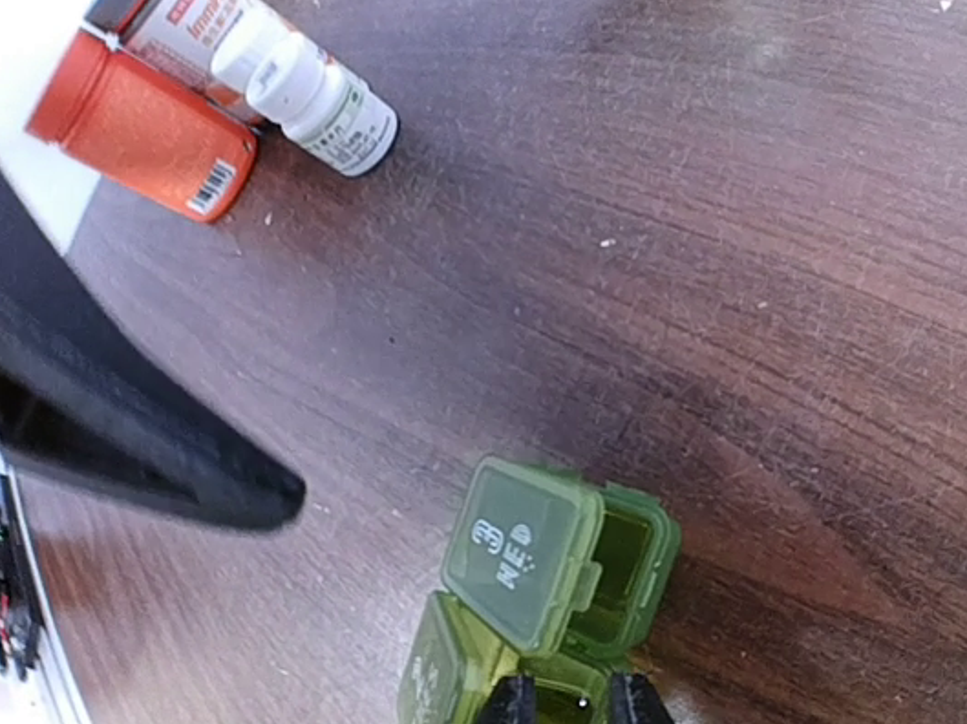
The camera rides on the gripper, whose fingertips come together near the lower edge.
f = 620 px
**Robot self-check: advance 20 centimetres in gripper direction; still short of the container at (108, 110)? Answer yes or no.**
no

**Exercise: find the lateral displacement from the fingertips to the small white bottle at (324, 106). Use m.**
0.078 left

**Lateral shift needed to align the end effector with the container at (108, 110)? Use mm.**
186 left

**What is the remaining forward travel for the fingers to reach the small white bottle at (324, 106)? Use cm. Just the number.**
13.5

